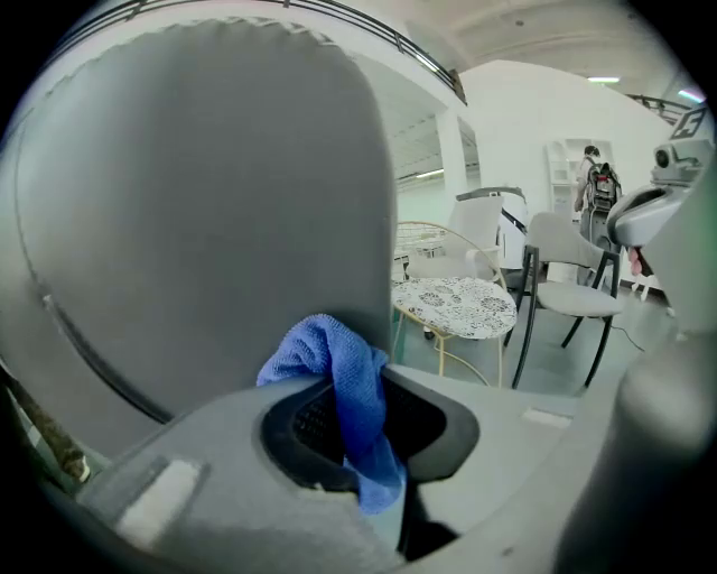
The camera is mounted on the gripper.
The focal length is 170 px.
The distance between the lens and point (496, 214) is 830 mm.
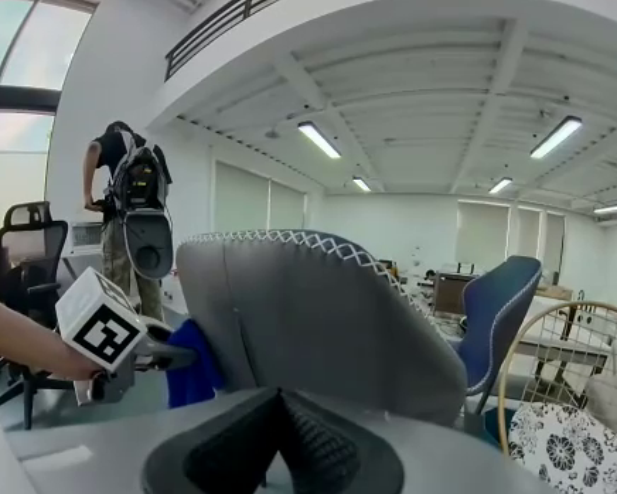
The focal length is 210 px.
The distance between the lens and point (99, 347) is 132 mm.
